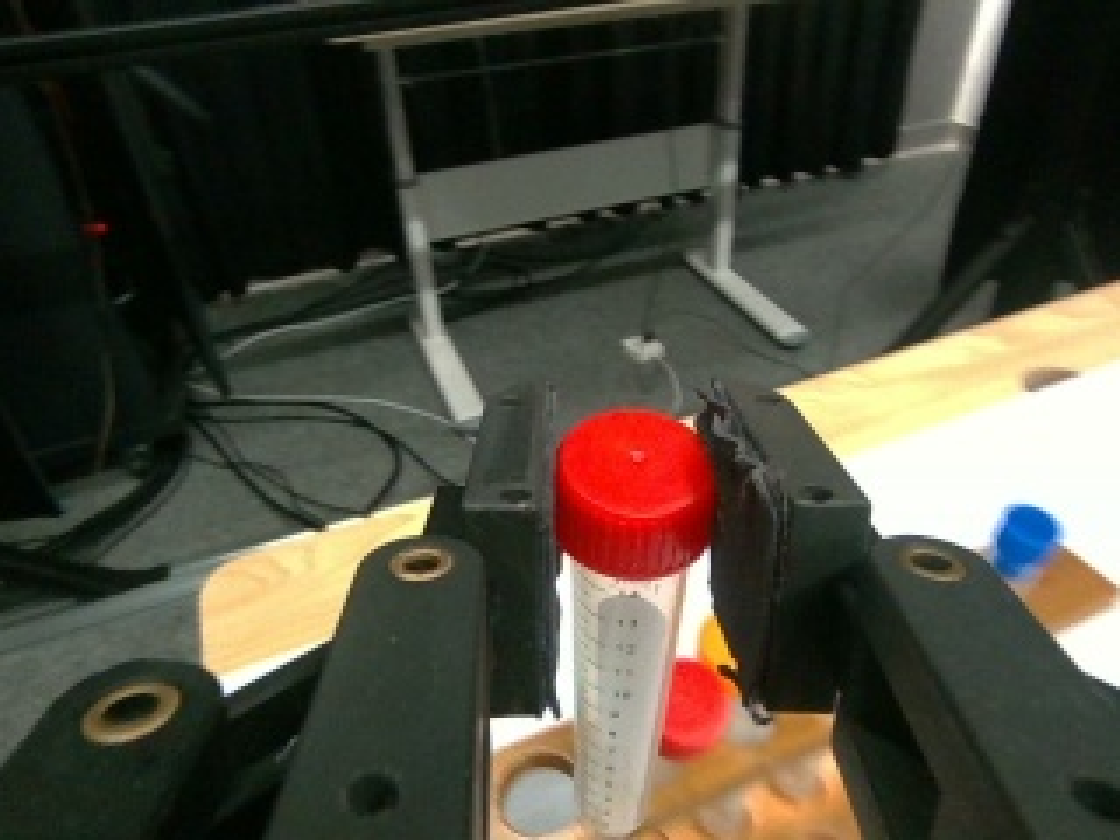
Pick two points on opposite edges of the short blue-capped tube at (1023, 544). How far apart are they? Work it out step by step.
Real size: about 1.7 cm
Edge pixels: (1000, 532), (1053, 559)
Apparent size = sqrt((1053 - 1000)^2 + (559 - 532)^2) = 59 px
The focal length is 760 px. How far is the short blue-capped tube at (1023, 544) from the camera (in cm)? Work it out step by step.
Depth = focal length * real size / apparent size = 760 * 1.7 / 59 = 21.9 cm
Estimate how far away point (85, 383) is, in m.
1.23
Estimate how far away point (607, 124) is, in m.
2.02
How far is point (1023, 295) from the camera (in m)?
1.54
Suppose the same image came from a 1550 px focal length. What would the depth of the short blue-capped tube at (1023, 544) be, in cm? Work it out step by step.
Depth = focal length * real size / apparent size = 1550 * 1.7 / 59 = 44.7 cm
